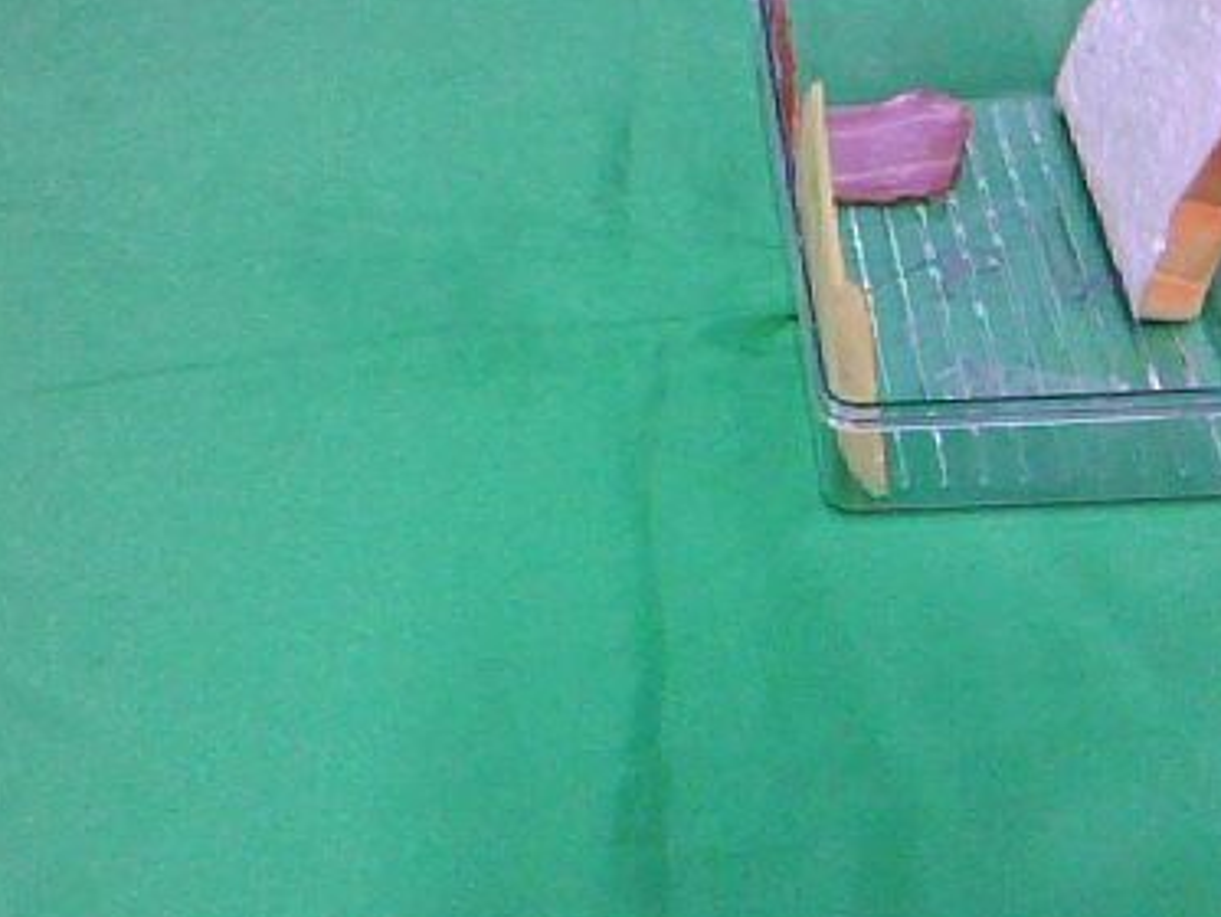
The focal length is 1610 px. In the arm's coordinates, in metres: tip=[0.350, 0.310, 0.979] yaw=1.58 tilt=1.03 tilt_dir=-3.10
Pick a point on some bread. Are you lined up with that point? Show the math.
Bread: pixel (1186, 83)
Going straight down, the gripper lands: below the picture
Error right in the picture ≈ 0.157 m
Error up in the picture ≈ 0.301 m
Picture right, in the arm's axes = (cos(yaw), sin(yaw)) = (cos(1.58), sin(1.58)) = (-0.009, 1.000)
Picture up, in the arm's axes = (-sin(yaw), cos(yaw)) = (-1.000, -0.009)
Move = error right × picture right + error up × picture up = 0.157 × (-0.009, 1.000) + 0.301 × (-1.000, -0.009) = (-0.302, 0.154) m
Target = tip + move = (0.350, 0.310) + (-0.302, 0.154) = (0.048, 0.464) m
Length of the move = √((-0.302)² + 0.154²) = 0.339 m
Lined up (within 0.02 m)? 0.339 ≥ 0.02, so no
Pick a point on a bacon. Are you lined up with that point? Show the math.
Bacon: pixel (895, 149)
Going straight down, the gripper lands: below the picture
Error right in the picture ≈ 0.090 m
Error up in the picture ≈ 0.343 m
Picture right, in the arm's axes = (cos(yaw), sin(yaw)) = (cos(1.58), sin(1.58)) = (-0.009, 1.000)
Picture up, in the arm's axes = (-sin(yaw), cos(yaw)) = (-1.000, -0.009)
Move = error right × picture right + error up × picture up = 0.090 × (-0.009, 1.000) + 0.343 × (-1.000, -0.009) = (-0.344, 0.087) m
Target = tip + move = (0.350, 0.310) + (-0.344, 0.087) = (0.006, 0.397) m
Length of the move = √((-0.344)² + 0.087²) = 0.355 m
Lined up (within 0.02 m)? 0.355 ≥ 0.02, so no
